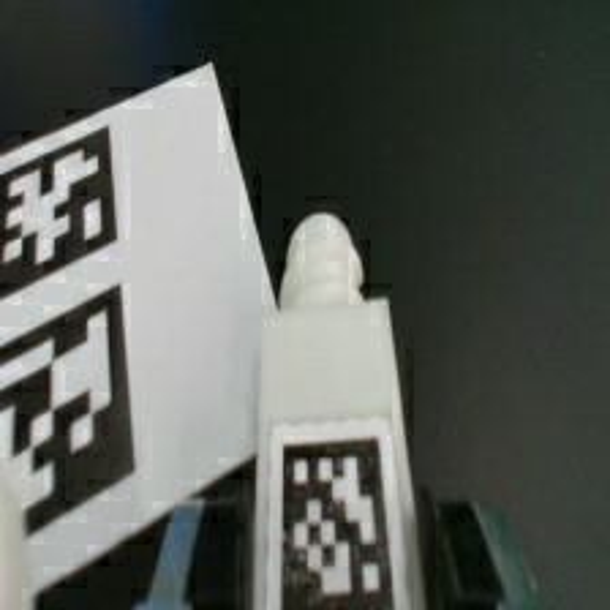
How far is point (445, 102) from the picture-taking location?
18.9 cm

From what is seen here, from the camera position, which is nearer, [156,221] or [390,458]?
[390,458]

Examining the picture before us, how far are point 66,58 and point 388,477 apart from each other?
0.225 m

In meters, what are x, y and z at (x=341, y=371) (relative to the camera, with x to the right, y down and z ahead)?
(0.006, 0.008, 0.086)

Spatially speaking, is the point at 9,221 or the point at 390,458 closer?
the point at 390,458

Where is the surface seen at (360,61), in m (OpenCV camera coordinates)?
(0.025, -0.064, 0.207)

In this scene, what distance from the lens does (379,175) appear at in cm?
17.2

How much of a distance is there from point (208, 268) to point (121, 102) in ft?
0.278

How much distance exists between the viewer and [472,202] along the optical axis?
16.2cm

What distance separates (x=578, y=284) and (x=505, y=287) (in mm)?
24

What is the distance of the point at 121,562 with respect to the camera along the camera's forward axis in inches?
4.57

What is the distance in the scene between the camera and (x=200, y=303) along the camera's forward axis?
15.1 centimetres

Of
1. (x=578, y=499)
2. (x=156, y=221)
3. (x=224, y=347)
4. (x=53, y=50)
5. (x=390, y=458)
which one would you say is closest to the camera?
(x=390, y=458)

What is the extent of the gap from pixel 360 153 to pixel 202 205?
0.065 metres

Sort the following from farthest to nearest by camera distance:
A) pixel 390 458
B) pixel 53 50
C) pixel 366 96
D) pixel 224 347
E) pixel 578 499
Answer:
pixel 53 50, pixel 366 96, pixel 224 347, pixel 578 499, pixel 390 458

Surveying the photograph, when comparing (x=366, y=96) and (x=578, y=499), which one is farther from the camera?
(x=366, y=96)

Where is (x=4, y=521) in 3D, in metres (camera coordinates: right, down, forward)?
(-0.072, 0.029, 0.101)

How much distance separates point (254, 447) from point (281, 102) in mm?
103

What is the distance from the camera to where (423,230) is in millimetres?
158

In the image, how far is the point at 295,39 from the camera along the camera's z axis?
219mm

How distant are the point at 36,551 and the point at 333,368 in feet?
0.301

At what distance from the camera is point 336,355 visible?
8.8 centimetres

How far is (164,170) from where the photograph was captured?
0.598 feet
